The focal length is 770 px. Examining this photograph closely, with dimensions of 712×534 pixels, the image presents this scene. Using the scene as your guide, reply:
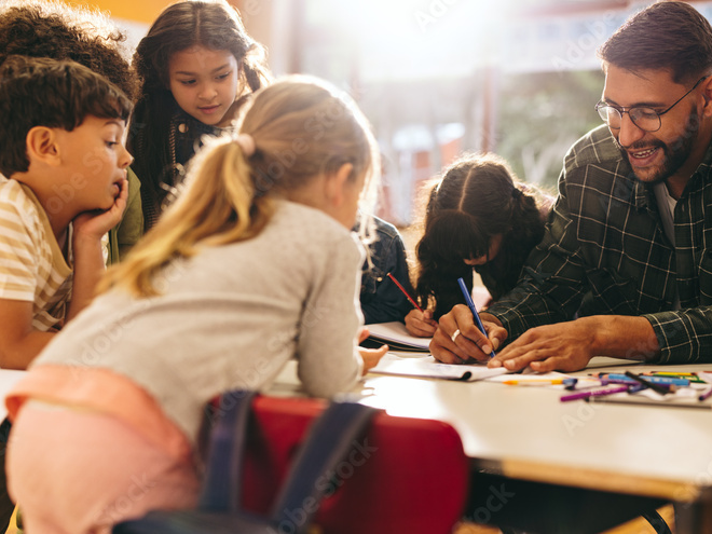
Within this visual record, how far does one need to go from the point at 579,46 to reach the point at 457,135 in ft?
3.23

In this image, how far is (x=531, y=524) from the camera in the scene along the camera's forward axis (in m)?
1.19

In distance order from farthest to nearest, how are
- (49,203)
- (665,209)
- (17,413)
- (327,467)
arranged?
(665,209)
(49,203)
(17,413)
(327,467)

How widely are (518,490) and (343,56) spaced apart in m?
4.94

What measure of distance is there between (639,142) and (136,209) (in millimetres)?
1188

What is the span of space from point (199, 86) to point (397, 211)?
3444 mm

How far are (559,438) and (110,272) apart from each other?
616 mm

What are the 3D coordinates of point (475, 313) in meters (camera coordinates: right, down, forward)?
(0.25, 0.10, 1.59)

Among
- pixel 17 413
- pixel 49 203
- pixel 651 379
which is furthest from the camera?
pixel 49 203

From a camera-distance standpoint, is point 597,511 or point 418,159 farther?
point 418,159

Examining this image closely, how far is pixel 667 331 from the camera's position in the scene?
1543 mm

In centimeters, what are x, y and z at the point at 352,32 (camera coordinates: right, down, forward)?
(-3, -173, 570)

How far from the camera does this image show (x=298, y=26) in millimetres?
5897

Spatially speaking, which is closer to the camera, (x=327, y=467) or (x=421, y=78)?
(x=327, y=467)

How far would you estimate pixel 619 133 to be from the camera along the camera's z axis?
182cm

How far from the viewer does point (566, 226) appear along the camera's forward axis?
201 centimetres

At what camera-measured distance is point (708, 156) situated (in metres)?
1.75

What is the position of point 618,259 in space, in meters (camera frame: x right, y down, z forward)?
(0.67, -0.02, 1.95)

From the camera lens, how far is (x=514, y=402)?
1.13 meters

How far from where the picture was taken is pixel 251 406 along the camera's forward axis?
839 millimetres

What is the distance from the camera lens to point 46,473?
0.90m

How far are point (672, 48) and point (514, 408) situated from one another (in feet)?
3.51

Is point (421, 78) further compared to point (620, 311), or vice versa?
point (421, 78)
